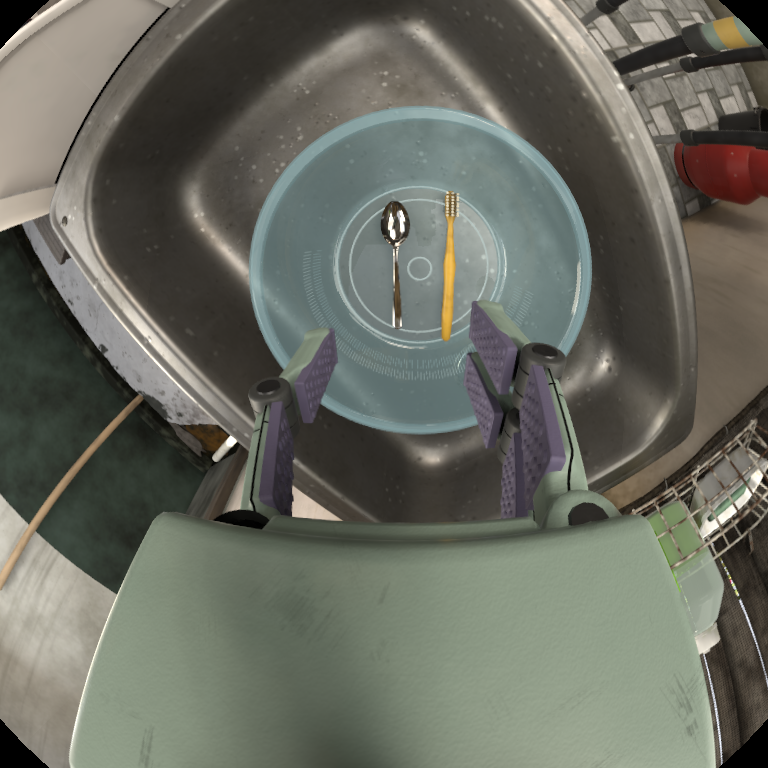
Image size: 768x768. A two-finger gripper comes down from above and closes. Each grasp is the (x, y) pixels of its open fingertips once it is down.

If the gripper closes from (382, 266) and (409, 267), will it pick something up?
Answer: Yes

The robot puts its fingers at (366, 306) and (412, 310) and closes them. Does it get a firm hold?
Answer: No

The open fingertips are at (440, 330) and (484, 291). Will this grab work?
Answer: No

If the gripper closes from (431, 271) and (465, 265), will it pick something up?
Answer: Yes

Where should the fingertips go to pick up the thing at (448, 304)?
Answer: [[432, 267], [464, 268]]

